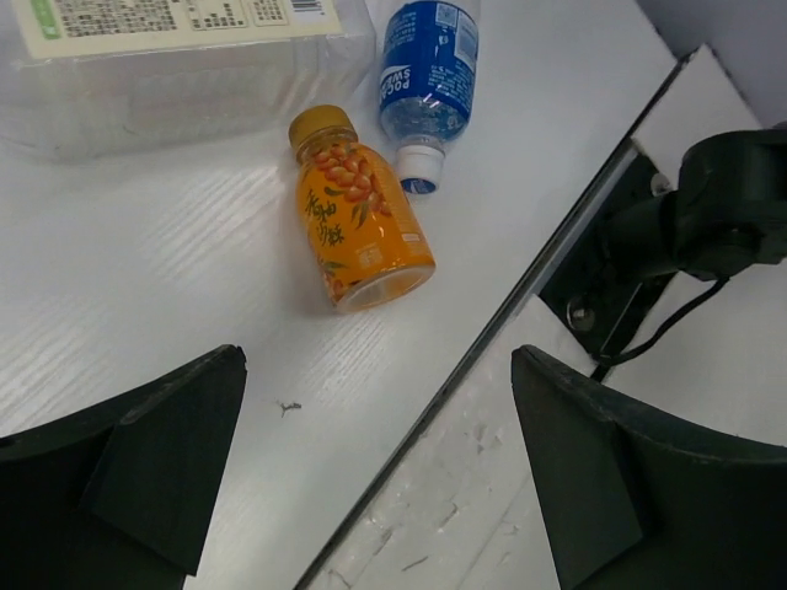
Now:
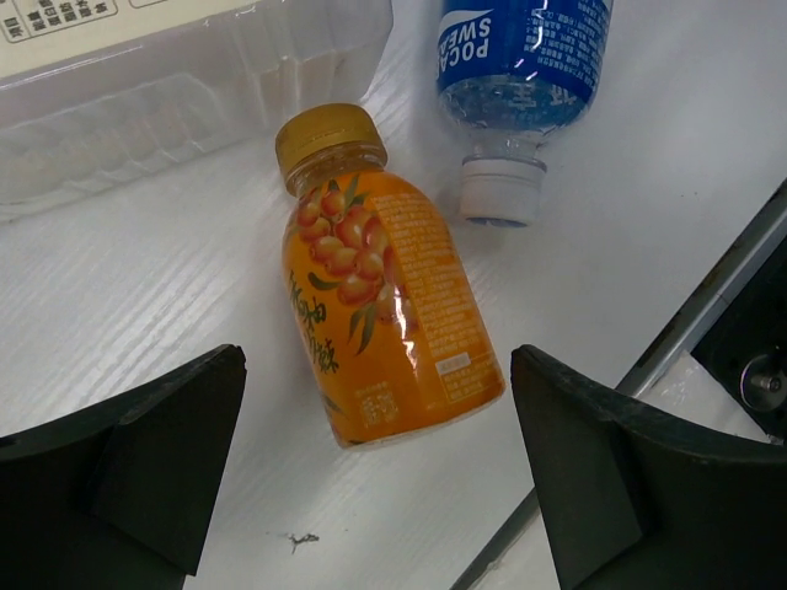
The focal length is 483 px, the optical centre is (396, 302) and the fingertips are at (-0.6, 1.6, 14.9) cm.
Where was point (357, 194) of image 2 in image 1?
[352, 148]
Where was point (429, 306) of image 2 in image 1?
[396, 207]
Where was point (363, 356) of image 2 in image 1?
[360, 230]
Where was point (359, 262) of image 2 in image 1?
[357, 180]
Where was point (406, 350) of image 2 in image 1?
[386, 226]
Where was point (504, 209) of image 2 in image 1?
[425, 174]
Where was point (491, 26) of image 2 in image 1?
[410, 73]
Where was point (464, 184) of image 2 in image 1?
[399, 161]
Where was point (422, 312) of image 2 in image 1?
[392, 209]
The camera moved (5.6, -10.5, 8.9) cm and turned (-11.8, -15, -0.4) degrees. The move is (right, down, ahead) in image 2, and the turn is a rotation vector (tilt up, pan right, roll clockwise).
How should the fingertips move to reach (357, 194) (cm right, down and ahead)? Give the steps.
Match in image 1: (352, 148)
Lens distortion: small
Corrected for the turn = (352, 148) rotated by (11.8, 15, 0.4) degrees = (483, 26)
Shift in y = 26 - 194 = -168 px
Pixels from centre = 26 - 302 = -276 px
Depth = (focal length × move down - pixels from centre × move ahead) / shift = (483 × (-10.5) - (-276) × 8.9) / (-168) = (-5071.5 - (-2456.4)) / (-168) = -2615.1 / (-168) = 15.6 cm
Right of the camera = (x - centre x) × depth / focal length = (357 - 396) × 15.6 / 483 = -1.3 cm
Down from the camera = (y - centre y) × depth / focal length = (194 - 302) × 15.6 / 483 = -3.5 cm
Offset = (right, down, depth) - fingertips = (-1.3, -3.5, 15.6) - (-0.6, 1.6, 14.9) = (-0.7, -5.1, 0.7) cm
Between the fingers? no
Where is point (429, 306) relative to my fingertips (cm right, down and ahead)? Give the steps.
Match in image 1: (396, 207)
Lens distortion: small
Corrected for the turn = (396, 207) rotated by (11.8, 15, 0.4) degrees = (531, 92)
Shift in y = 92 - 306 = -214 px
Pixels from centre = 92 - 302 = -210 px
Depth = (focal length × move down - pixels from centre × move ahead) / shift = (483 × (-10.5) - (-210) × 8.9) / (-214) = (-5071.5 - (-1869)) / (-214) = -3202.5 / (-214) = 15.0 cm
Right of the camera = (x - centre x) × depth / focal length = (429 - 396) × 15.0 / 483 = 1.0 cm
Down from the camera = (y - centre y) × depth / focal length = (306 - 302) × 15.0 / 483 = 0.1 cm
Offset = (right, down, depth) - fingertips = (1.0, 0.1, 15.0) - (-0.6, 1.6, 14.9) = (1.6, -1.5, 0.1) cm
Between the fingers? maybe
